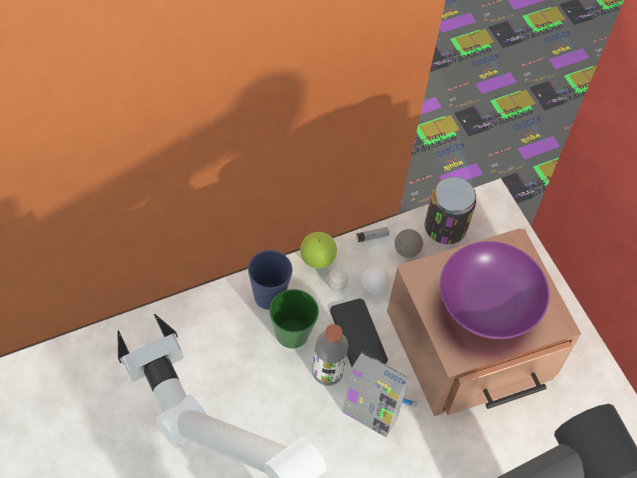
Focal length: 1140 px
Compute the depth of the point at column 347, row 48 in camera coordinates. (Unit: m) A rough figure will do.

Approximately 2.4 m

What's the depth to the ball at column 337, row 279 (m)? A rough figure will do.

Approximately 2.2 m

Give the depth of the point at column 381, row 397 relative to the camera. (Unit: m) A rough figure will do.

Approximately 2.0 m

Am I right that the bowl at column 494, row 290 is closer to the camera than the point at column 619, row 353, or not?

Yes

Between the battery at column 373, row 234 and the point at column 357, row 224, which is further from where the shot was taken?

The point at column 357, row 224

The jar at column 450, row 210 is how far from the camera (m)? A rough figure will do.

Approximately 2.2 m

